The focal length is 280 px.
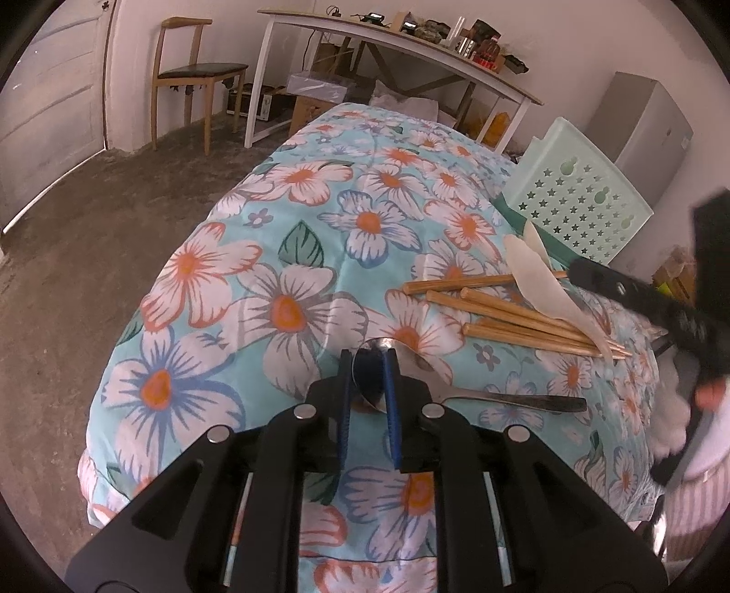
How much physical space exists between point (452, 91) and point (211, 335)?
2.195 meters

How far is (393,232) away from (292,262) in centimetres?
7.2

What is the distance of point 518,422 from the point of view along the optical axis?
0.124m

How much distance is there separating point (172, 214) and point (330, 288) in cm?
94.6

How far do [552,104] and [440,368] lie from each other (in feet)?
8.380

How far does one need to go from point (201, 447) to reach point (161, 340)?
0.062 m

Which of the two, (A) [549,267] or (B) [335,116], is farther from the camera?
(B) [335,116]

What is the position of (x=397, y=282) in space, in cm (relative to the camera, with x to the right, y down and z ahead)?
(1.7, -0.4, 15.7)

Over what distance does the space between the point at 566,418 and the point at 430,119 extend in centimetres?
164.9

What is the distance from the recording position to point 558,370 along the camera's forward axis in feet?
0.519

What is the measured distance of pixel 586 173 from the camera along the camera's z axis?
21.1cm

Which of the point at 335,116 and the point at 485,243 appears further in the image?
the point at 335,116

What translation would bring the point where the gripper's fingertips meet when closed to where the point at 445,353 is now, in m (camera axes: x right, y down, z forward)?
(0.041, -0.002, 0.007)

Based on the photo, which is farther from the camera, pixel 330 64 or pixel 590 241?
pixel 330 64

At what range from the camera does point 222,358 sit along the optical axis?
10.0cm

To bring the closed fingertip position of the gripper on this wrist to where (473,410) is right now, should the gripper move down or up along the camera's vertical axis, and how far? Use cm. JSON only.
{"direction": "down", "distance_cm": 2.4}

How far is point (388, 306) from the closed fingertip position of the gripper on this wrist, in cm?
3.2

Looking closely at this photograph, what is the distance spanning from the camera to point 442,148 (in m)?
0.343

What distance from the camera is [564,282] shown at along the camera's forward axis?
0.250m

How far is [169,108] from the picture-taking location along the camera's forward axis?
1000mm

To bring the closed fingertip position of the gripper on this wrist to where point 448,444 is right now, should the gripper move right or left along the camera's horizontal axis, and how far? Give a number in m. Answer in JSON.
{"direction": "right", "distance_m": 0.022}

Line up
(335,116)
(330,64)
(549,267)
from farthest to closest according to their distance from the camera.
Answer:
(330,64), (335,116), (549,267)

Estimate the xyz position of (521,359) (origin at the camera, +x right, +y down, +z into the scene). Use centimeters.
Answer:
(9.7, 4.3, 15.3)

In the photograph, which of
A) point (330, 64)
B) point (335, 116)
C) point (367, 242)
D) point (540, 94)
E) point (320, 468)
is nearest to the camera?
point (320, 468)

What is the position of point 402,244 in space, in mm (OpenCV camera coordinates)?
(22, -29, 175)

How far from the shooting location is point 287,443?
2.53 inches

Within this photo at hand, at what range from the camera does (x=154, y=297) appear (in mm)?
111
